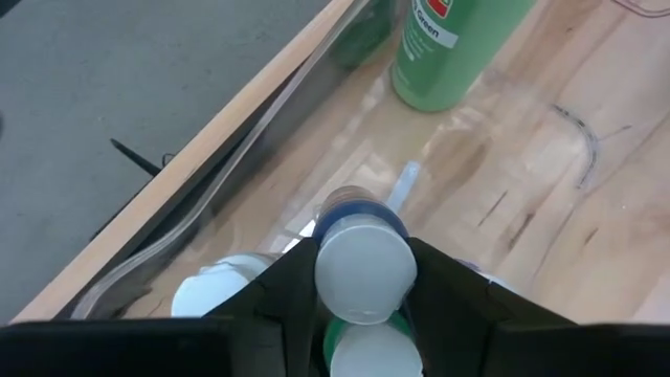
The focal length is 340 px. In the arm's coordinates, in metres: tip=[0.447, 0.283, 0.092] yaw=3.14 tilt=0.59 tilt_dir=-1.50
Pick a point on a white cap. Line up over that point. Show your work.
White cap: pixel (363, 257)
Going straight down, the gripper lands at: (368, 251)
Error right in the image ≈ -0.002 m
Error up in the image ≈ -0.003 m
Image right, in the arm's axes = (cos(yaw), sin(yaw)) = (cos(3.14), sin(3.14)) = (-1.000, 0.002)
Image up, in the arm's axes = (-sin(yaw), cos(yaw)) = (-0.002, -1.000)
Move = error right * image right + error up * image up = -0.002 * (-1.000, 0.002) + (-0.003) * (-0.002, -1.000) = (0.002, 0.003) m
Target = tip + move = (0.447, 0.283) + (0.002, 0.003) = (0.449, 0.286) m
Length of the move = sqrt(0.002^2 + 0.003^2) = 0.004 m
Lined up already (within 0.02 m)? 0.004 < 0.02, so yes
